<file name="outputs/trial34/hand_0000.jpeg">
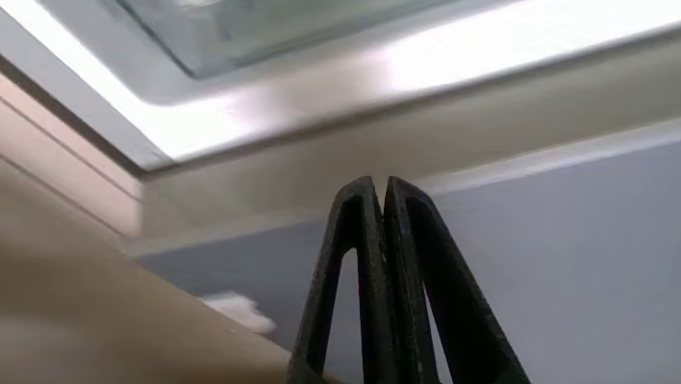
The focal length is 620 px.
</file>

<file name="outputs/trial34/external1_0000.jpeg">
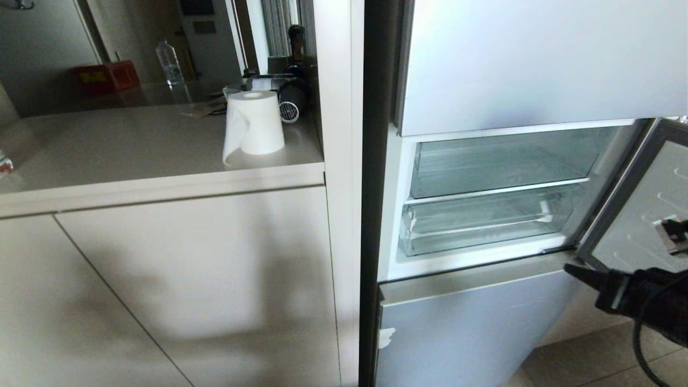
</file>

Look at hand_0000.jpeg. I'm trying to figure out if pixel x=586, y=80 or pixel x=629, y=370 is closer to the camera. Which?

pixel x=586, y=80

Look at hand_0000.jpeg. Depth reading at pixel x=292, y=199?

42.7cm

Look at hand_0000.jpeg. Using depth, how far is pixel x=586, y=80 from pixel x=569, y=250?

15.8cm

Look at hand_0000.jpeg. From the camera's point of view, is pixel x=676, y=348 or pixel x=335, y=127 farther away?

pixel x=676, y=348

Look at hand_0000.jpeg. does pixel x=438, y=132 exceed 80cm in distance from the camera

no

